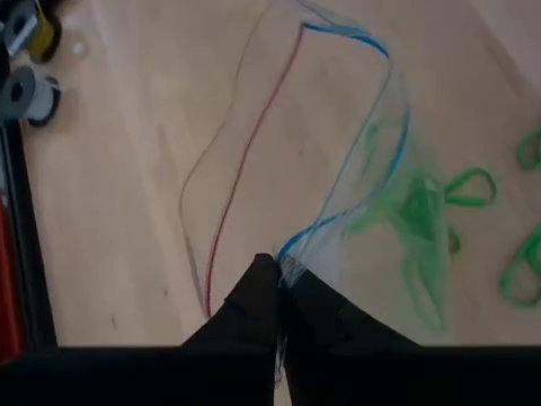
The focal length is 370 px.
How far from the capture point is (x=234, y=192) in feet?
1.015

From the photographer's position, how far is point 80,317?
0.368m

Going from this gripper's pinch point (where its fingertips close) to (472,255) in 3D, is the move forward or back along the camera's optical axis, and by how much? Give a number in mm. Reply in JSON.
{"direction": "forward", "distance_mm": 122}

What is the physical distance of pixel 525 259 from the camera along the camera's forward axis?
221mm

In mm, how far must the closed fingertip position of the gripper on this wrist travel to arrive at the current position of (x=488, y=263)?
175

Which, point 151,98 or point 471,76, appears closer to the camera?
point 471,76

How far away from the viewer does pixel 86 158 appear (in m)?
0.396

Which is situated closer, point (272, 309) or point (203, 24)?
point (272, 309)

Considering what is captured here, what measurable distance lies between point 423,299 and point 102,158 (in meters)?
0.335

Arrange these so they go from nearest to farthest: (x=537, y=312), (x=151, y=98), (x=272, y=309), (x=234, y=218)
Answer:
(x=272, y=309) → (x=537, y=312) → (x=234, y=218) → (x=151, y=98)

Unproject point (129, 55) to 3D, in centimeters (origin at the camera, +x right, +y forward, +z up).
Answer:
(-15.4, 38.7, 16.0)

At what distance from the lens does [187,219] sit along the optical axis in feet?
1.071

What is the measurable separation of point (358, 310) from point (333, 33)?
10.57 inches

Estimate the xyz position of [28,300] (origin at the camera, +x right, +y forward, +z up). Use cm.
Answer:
(-26.8, 38.4, -10.8)

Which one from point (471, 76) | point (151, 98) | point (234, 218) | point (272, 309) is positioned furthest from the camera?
point (151, 98)

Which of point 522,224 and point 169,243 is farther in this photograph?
point 169,243

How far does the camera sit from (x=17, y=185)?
425mm

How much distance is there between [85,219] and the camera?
1.258ft

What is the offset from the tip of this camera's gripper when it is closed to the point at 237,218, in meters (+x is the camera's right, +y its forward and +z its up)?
(-0.031, 0.195, 0.007)

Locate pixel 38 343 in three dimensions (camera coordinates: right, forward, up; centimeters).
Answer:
(-24.5, 36.7, -14.9)

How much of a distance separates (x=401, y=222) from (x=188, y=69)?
0.240 metres

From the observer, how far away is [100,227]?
372 mm

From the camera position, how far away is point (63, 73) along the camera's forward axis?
43.3 cm

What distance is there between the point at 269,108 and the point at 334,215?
10.5 centimetres

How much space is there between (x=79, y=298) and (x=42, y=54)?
31.6cm

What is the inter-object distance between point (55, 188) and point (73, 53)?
0.550 feet

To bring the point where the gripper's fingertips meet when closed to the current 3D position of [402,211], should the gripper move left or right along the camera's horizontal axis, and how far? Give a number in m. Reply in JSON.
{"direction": "right", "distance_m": 0.086}
